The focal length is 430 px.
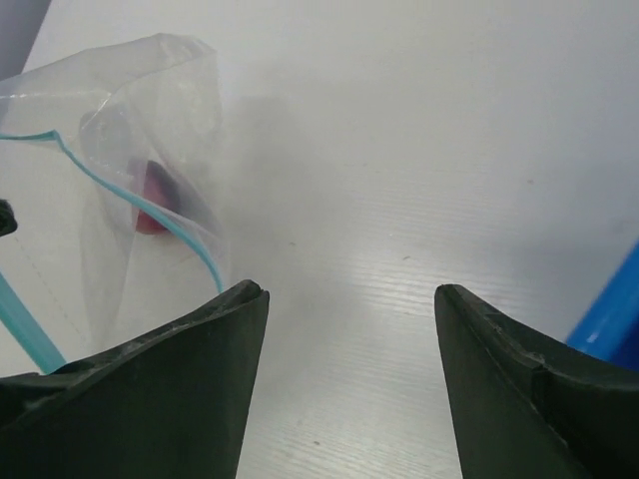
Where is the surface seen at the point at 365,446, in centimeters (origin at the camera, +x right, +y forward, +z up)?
(3.6, 32.8, -15.9)

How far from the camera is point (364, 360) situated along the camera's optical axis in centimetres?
34.6

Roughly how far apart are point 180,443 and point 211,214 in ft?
1.250

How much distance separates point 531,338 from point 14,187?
67.3cm

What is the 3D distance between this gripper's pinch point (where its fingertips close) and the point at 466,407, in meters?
0.056

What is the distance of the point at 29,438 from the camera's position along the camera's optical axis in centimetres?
5.0

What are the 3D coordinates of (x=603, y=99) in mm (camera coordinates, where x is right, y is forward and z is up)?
(227, 322, 112)

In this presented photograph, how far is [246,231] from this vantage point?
0.426m

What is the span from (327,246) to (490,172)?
0.502 ft

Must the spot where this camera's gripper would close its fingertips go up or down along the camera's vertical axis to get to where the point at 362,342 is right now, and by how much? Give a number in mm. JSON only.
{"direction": "down", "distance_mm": 67}

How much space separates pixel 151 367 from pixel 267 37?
479mm

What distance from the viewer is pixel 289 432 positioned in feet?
1.167

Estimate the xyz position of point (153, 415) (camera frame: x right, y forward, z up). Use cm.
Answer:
(-2.7, 7.2, -2.8)

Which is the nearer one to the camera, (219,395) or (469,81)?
(219,395)

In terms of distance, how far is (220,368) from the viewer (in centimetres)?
10.5

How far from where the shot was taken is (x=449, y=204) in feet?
1.153

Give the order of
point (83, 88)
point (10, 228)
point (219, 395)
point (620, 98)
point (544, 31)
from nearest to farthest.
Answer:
point (219, 395) → point (10, 228) → point (620, 98) → point (544, 31) → point (83, 88)

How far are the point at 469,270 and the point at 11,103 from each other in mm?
661

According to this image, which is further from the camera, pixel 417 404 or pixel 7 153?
pixel 7 153

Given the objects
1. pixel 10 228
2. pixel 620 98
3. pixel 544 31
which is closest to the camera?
pixel 10 228

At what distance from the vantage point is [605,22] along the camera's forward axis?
1.106 feet

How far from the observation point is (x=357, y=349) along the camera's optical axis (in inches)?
13.80

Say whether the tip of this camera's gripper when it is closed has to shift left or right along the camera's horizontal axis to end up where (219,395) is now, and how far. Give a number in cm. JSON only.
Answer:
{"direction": "left", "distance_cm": 3.4}

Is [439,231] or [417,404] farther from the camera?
[439,231]

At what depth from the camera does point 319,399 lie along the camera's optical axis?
13.88 inches

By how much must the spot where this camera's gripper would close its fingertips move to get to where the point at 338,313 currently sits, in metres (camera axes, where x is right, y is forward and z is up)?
(0.007, 0.216, -0.045)

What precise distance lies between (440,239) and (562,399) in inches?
11.69
